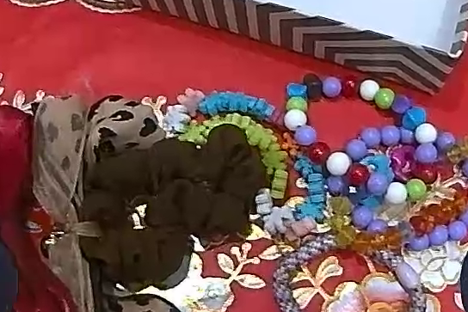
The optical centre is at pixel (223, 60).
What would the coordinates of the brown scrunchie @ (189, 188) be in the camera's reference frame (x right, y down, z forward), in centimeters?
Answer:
-1.6, 3.8, 20.7
